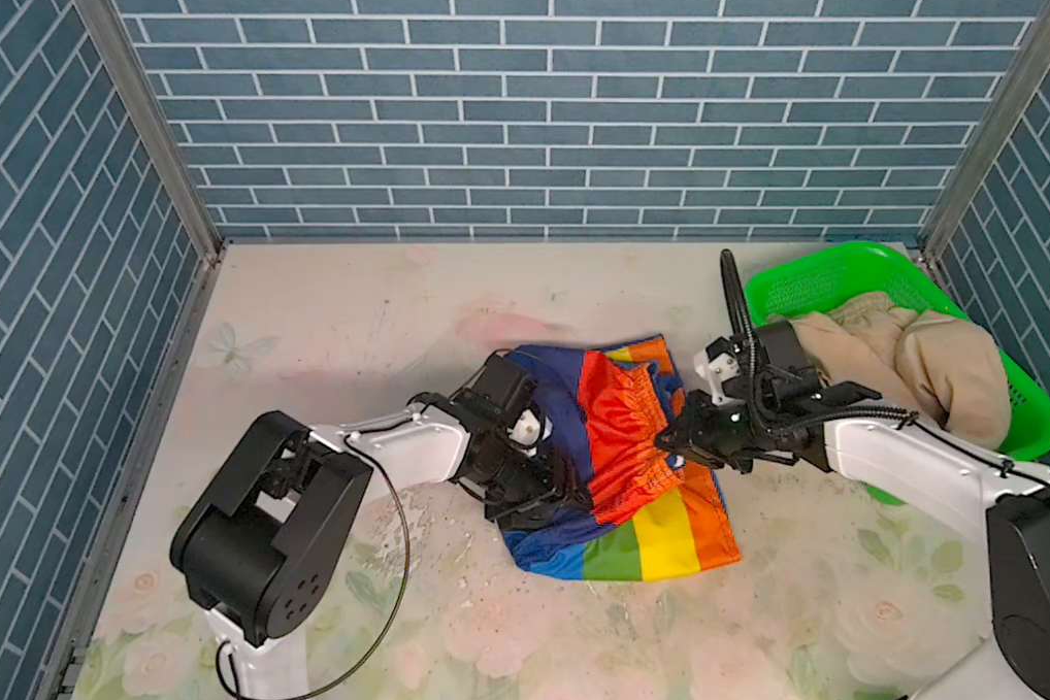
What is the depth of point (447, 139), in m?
1.125
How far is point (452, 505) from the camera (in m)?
0.946
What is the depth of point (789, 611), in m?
0.871
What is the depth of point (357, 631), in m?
0.852
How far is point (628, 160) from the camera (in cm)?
115.9
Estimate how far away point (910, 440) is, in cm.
58.9
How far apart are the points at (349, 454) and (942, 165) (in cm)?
104.5
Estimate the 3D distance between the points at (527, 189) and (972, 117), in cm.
66.2
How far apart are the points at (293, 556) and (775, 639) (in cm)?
58.7
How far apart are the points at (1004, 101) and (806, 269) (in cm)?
34.9
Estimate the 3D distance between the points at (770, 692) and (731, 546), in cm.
15.7
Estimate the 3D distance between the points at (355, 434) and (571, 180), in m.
0.716
